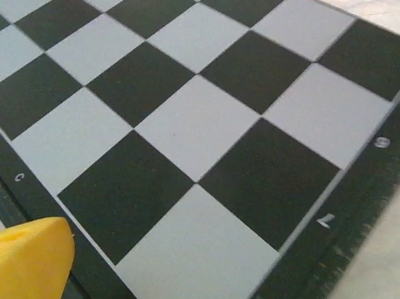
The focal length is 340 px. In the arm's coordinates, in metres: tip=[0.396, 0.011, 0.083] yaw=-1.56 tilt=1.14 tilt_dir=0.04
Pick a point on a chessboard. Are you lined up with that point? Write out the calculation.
Chessboard: pixel (179, 70)
Going straight down, the gripper lands at: (246, 260)
Gap right in the picture ~ -0.031 m
Gap up in the picture ~ 0.088 m
Picture right, in the arm's axes = (cos(yaw), sin(yaw)) = (cos(-1.56), sin(-1.56)) = (0.011, -1.000)
Picture up, in the arm's axes = (-sin(yaw), cos(yaw)) = (1.000, 0.011)
Move = gap right * picture right + gap up * picture up = -0.031 * (0.011, -1.000) + 0.088 * (1.000, 0.011) = (0.088, 0.032) m
Target = tip + move = (0.396, 0.011) + (0.088, 0.032) = (0.484, 0.043) m
Length of the move = sqrt(0.088**2 + 0.032**2) = 0.094 m
Lined up (within 0.02 m)? 0.094 >= 0.02, so no
